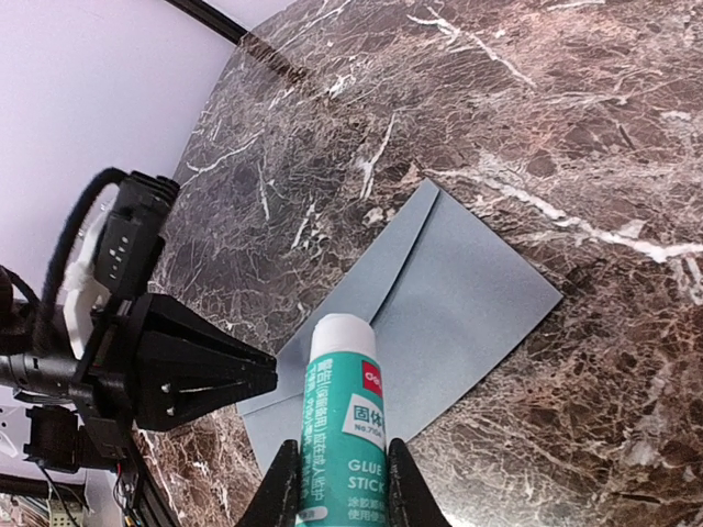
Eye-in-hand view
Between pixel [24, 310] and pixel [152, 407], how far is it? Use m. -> 0.097 metres
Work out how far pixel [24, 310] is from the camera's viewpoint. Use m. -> 0.164 metres
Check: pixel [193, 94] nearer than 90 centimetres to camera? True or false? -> true
